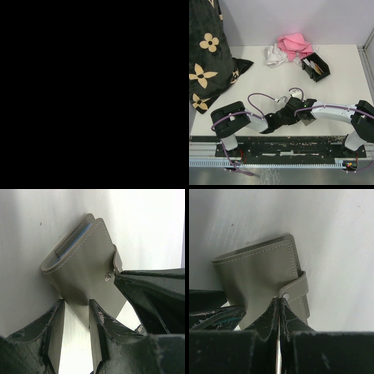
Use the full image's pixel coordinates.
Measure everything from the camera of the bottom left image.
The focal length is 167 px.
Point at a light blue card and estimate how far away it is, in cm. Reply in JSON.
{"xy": [75, 241], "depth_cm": 14.5}
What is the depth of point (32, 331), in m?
0.079
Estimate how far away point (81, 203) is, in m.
0.158
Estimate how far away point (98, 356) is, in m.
0.078
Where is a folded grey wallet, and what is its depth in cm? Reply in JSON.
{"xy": [85, 270], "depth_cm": 14.2}
